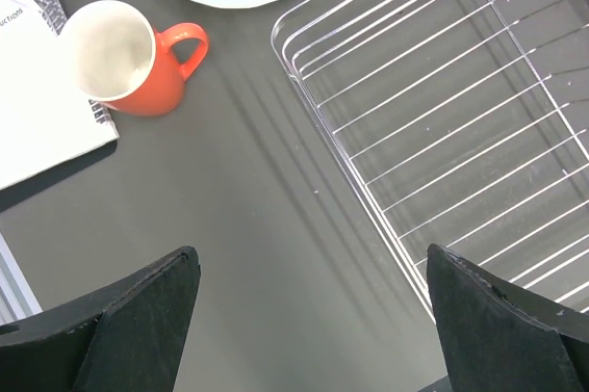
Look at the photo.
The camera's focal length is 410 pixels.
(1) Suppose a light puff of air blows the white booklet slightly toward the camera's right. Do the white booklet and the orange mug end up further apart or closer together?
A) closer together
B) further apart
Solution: A
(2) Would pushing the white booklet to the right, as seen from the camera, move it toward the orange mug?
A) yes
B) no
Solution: A
